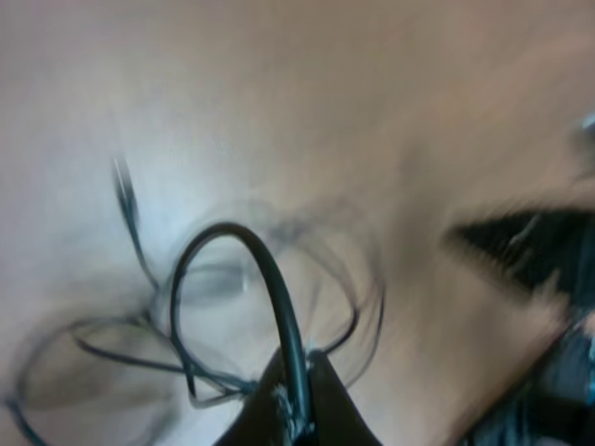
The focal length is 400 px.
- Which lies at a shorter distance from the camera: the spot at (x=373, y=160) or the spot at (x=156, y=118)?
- the spot at (x=156, y=118)
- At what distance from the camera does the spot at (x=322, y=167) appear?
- 401 millimetres
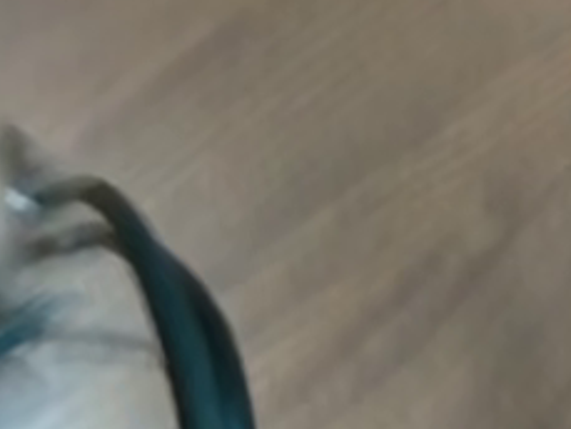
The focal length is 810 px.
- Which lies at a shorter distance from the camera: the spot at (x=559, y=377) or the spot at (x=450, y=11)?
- the spot at (x=559, y=377)
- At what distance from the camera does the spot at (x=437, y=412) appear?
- 421 millimetres
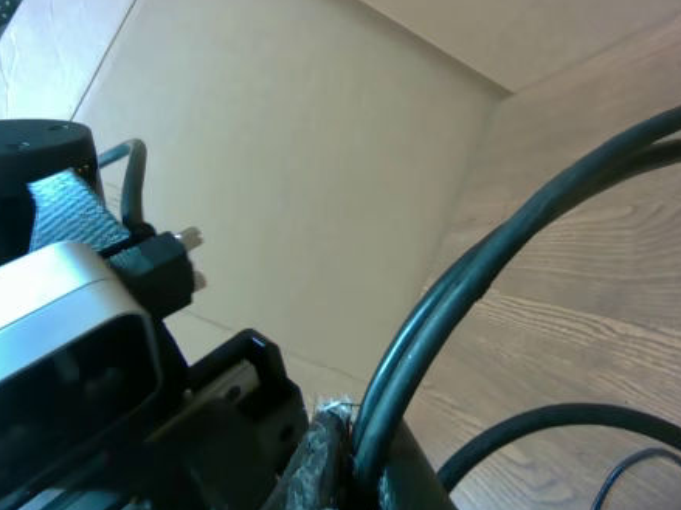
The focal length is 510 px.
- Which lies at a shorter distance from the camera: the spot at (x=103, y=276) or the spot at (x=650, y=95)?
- the spot at (x=103, y=276)
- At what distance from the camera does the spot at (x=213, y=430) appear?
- 144 millimetres
